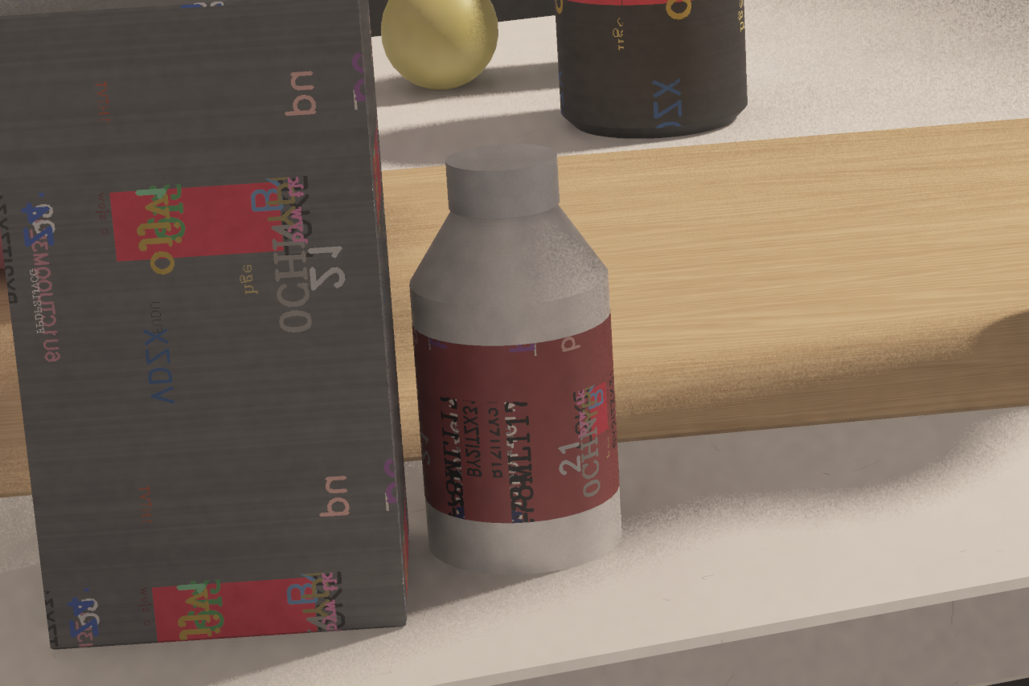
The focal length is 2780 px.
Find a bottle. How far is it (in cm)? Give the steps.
Pixel: (514, 373)
Edges: (500, 144), (527, 573)
Apparent size = √((527 - 500)² + (573 - 144)²) = 430 px
Physical size ≈ 11.6 cm
Depth = focal length · physical size / apparent size = 2780 · 11.6 / 430 = 75.0 cm
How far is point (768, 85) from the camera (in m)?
1.31
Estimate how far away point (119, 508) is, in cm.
70.9
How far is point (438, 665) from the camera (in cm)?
69.7
